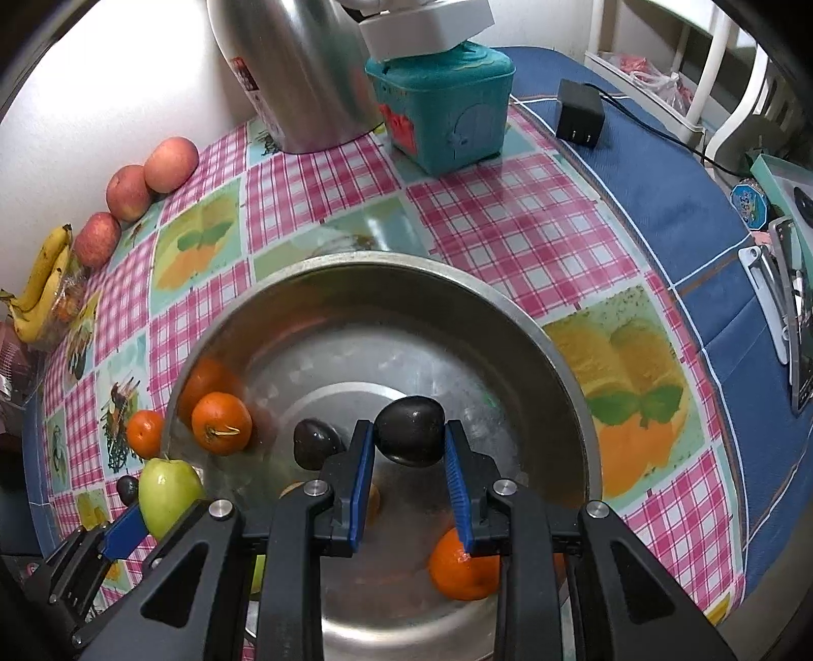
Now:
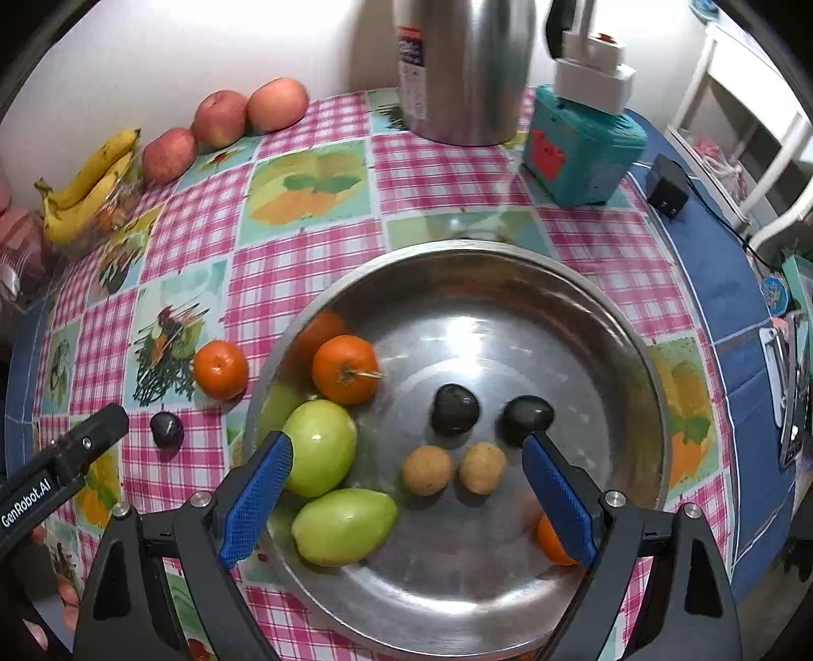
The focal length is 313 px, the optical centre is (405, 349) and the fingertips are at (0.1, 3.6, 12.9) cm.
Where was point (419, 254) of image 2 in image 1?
[262, 291]
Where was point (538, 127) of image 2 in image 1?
[382, 101]
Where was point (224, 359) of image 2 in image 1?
[145, 427]
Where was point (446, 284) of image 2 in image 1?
[307, 309]
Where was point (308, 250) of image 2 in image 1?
[197, 308]
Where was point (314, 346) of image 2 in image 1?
[195, 405]
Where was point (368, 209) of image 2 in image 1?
[239, 251]
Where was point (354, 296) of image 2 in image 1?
[219, 349]
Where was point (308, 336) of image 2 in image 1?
[187, 397]
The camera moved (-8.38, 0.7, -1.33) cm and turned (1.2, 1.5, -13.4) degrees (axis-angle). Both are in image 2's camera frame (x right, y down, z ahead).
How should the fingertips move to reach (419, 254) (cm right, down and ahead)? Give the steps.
Match in image 1: (262, 291)
Lens distortion: too large to triangulate
Depth ≈ 16.6 cm
Right of the camera ≈ 0.8 cm
Down from the camera ≈ -5.2 cm
Offset = (right, down, depth) - fingertips = (0.8, -5.2, 16.6) - (0.1, 3.6, 12.9) = (0.7, -8.8, 3.7) cm
Between the fingers? no
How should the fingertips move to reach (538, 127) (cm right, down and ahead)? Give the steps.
Match in image 1: (382, 101)
Lens distortion: too large to triangulate
Depth ≈ 18.1 cm
Right of the camera ≈ 10.4 cm
Down from the camera ≈ -17.2 cm
Offset = (right, down, depth) - fingertips = (10.4, -17.2, 18.1) - (0.1, 3.6, 12.9) = (10.3, -20.8, 5.2) cm
Between the fingers? no
